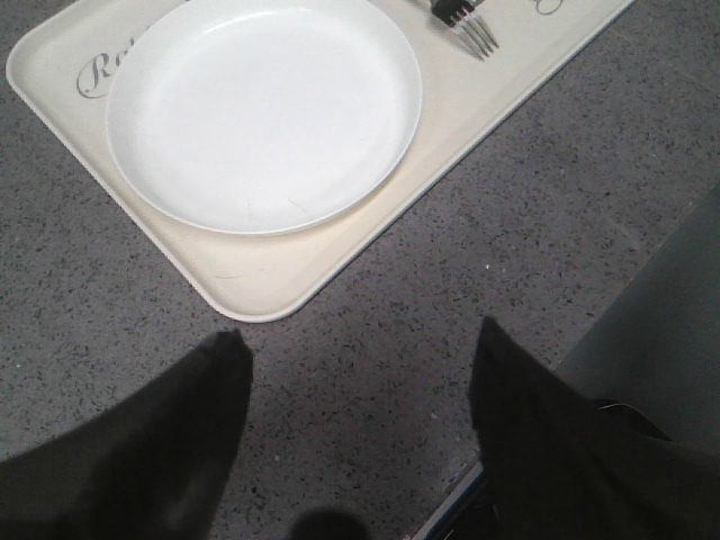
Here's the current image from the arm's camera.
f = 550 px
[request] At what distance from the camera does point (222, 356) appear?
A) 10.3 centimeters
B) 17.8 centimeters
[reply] A)
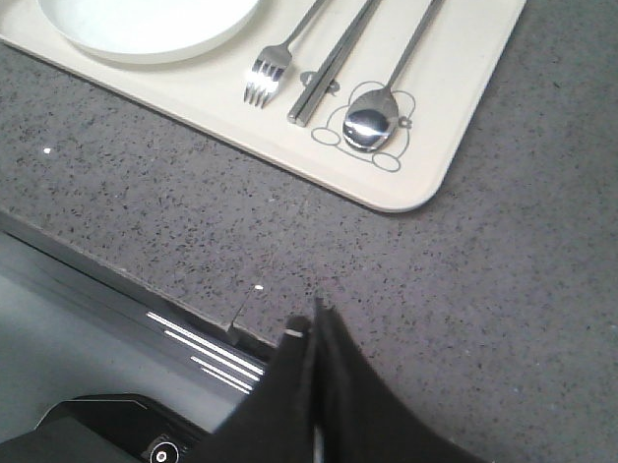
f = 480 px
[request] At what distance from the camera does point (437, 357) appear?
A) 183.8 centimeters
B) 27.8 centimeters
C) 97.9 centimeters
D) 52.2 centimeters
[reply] B)
